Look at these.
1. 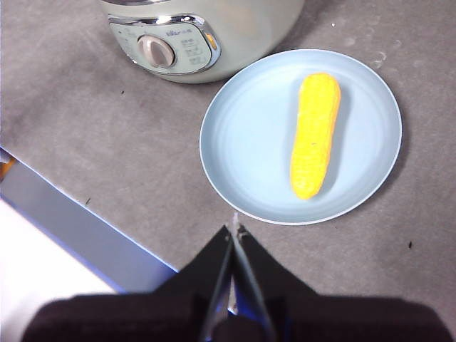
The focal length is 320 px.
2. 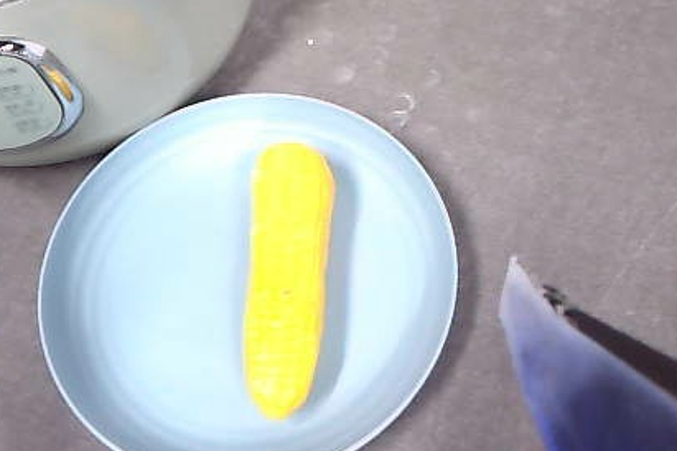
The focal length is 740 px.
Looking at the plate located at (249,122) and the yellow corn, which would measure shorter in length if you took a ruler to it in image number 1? the yellow corn
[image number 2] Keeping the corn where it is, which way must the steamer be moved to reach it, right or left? right
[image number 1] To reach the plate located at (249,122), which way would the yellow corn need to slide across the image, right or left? left
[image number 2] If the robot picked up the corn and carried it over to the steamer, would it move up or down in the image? up
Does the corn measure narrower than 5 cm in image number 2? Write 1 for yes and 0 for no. 1
